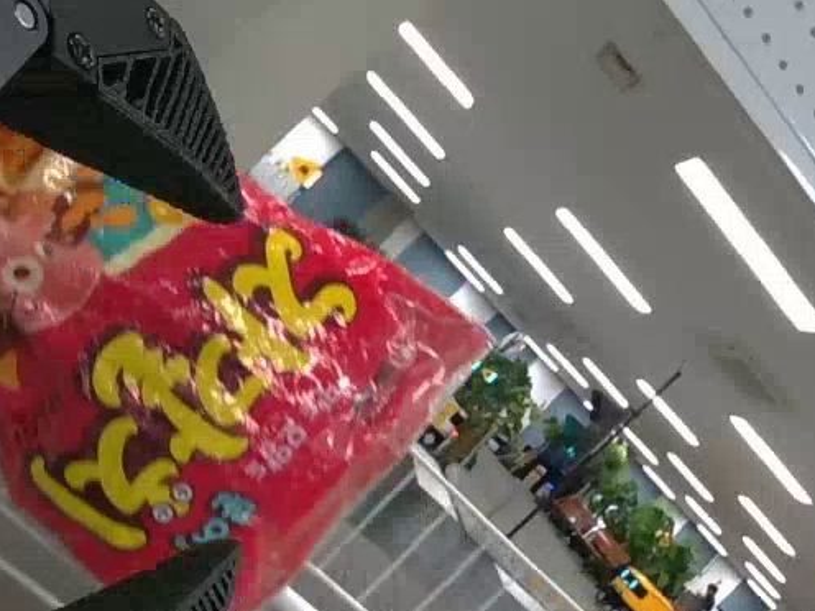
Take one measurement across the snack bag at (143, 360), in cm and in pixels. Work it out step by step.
Physical size ~ 13.9 cm
Endpoints: (31, 513), (265, 196)
Apparent size = sqrt((265 - 31)**2 + (513 - 196)**2) = 394 px
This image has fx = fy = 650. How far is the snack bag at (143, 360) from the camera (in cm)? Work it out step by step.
Distance from the camera = focal length * physical size / apparent size = 650 * 13.9 / 394 = 22.9 cm
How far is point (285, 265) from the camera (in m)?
0.235
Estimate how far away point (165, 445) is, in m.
0.217
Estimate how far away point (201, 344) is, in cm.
21.8
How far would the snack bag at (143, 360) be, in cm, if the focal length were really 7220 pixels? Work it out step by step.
Distance from the camera = focal length * physical size / apparent size = 7220 * 13.9 / 394 = 254.7 cm
